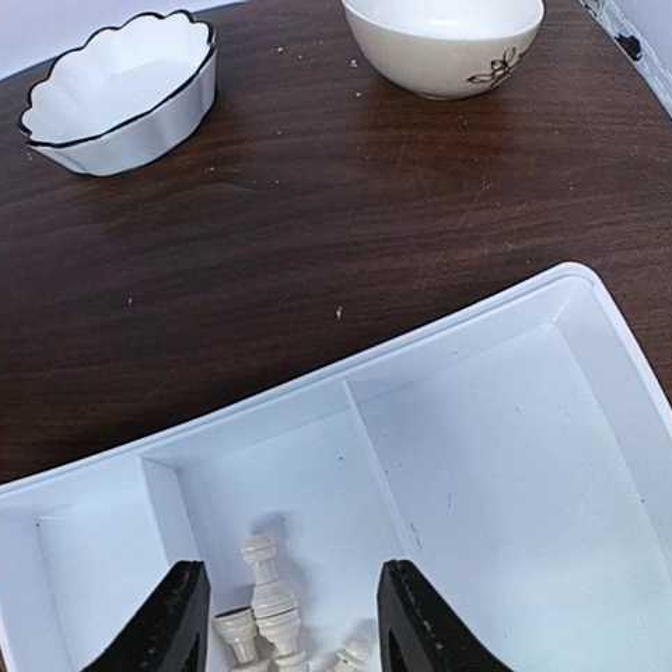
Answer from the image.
jaw tips to the white tray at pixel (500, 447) forward along the gripper's pointing direction ... 7.8 cm.
offset from gripper axis to the plain cream bowl at pixel (448, 49) ... Right 7.9 cm, then up 13.7 cm.
the white pawn at pixel (273, 602) target offset from fingertips ... Left 0.6 cm, then down 6.9 cm, then forward 4.2 cm.
the white tray L/R of the gripper ... Right.
jaw tips to the plain cream bowl at pixel (448, 49) forward along the gripper's pointing direction ... 17.5 cm.
